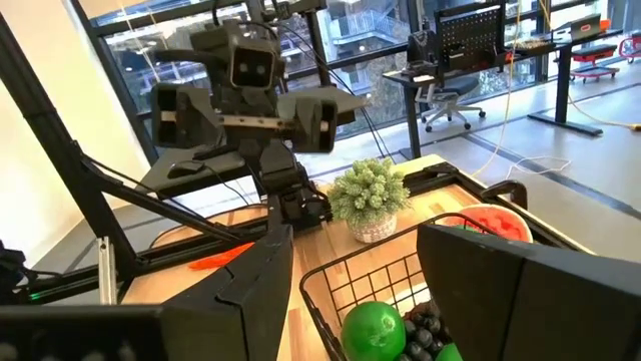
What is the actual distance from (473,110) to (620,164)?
1542 millimetres

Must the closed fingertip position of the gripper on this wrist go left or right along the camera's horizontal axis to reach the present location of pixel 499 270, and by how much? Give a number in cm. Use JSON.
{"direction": "right", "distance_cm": 2.5}

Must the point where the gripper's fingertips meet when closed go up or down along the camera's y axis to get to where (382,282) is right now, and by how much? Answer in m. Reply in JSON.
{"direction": "down", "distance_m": 0.137}

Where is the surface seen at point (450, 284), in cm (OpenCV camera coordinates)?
(3.2, 2.7, 8.4)

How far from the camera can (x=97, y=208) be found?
23.72 inches

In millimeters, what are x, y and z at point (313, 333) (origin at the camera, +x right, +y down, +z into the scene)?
(-16, 209, 442)

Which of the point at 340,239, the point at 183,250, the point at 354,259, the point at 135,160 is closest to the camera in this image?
the point at 354,259

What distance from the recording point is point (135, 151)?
135.03 inches

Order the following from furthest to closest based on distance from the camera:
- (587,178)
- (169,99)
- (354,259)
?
(587,178) > (354,259) > (169,99)

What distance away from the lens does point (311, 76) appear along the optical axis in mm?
3481

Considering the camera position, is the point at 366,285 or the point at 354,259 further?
the point at 354,259

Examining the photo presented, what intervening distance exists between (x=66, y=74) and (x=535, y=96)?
4.975m

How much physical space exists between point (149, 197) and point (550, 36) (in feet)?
10.159

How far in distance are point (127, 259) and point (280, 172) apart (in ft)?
1.185

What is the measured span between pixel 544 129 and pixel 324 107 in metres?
3.448

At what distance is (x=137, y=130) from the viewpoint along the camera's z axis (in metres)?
3.448

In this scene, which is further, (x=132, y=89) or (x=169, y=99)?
(x=132, y=89)

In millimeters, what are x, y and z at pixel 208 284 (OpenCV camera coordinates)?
(-23, 21, 64)

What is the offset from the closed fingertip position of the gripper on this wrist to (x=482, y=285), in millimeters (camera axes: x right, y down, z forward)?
(24, 4, -39)

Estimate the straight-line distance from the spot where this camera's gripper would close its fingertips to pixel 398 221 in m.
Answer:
0.549

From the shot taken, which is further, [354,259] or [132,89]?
[132,89]

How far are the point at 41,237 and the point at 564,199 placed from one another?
4.112 m

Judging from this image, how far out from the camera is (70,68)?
2.980m

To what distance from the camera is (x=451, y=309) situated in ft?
0.276

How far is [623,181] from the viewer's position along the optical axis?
6.855ft

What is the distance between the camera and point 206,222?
67.9 centimetres

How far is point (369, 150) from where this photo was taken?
347.2cm
